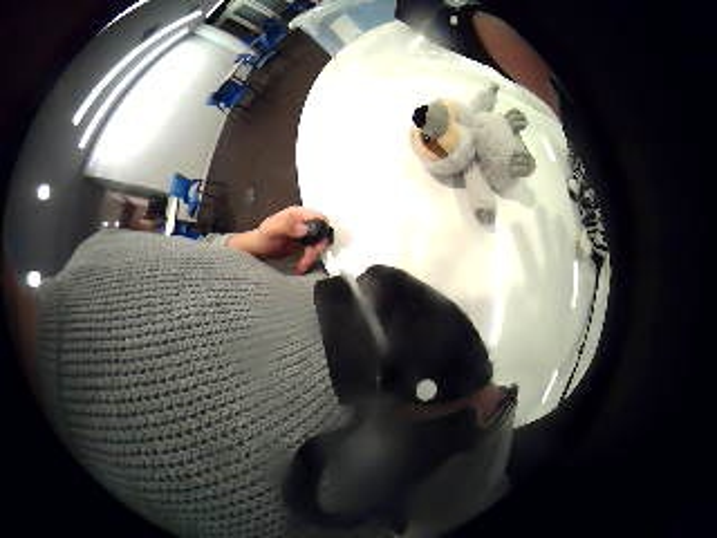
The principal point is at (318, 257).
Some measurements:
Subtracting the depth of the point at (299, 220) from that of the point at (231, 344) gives -5.6 in.
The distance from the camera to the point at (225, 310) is 4.3 in.
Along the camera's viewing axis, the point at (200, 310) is 3.8 in out.
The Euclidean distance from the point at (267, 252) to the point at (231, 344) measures 7.1 in.
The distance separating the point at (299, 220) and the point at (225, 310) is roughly 6.1 in.
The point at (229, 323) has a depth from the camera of 4.1 in.
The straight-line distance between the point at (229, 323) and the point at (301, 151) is 12.7 in.
